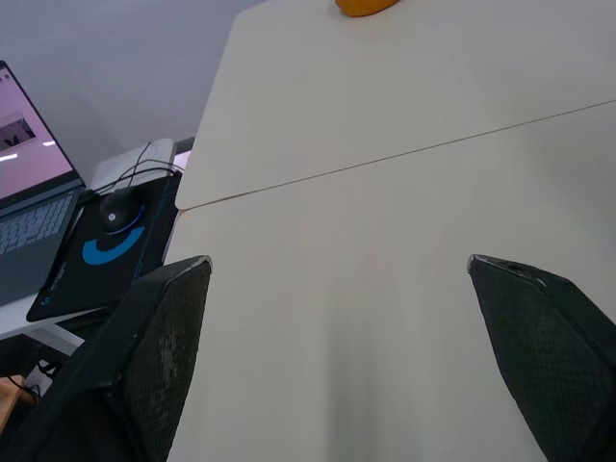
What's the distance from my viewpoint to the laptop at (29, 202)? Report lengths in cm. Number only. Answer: 69
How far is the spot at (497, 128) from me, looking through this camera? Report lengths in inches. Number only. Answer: 9
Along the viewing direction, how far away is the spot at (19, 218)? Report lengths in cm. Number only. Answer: 69
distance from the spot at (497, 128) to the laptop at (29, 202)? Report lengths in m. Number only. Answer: 0.78
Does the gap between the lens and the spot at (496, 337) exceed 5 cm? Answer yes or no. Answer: Yes.
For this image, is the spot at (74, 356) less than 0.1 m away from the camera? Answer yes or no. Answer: Yes.
